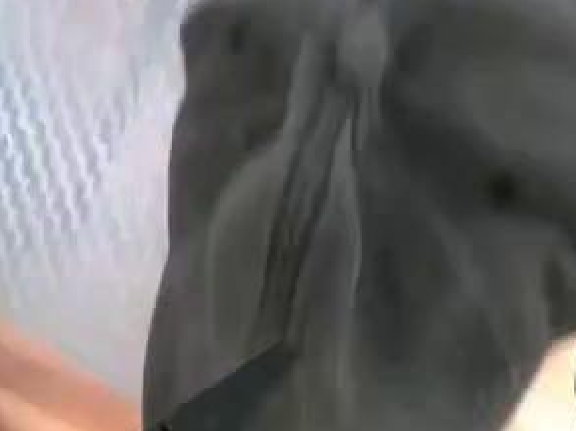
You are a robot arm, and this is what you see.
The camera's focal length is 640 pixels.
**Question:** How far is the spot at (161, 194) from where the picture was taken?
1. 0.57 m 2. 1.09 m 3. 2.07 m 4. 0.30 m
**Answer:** 4. 0.30 m

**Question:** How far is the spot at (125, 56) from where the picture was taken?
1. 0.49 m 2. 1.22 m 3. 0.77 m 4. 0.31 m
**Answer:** 4. 0.31 m

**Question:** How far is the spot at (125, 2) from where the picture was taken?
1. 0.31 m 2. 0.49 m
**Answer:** 1. 0.31 m

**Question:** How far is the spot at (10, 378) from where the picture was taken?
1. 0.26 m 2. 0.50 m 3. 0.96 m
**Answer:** 2. 0.50 m

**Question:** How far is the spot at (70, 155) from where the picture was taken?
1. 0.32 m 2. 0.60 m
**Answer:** 1. 0.32 m

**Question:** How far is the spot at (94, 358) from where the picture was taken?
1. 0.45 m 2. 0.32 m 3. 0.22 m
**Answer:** 2. 0.32 m

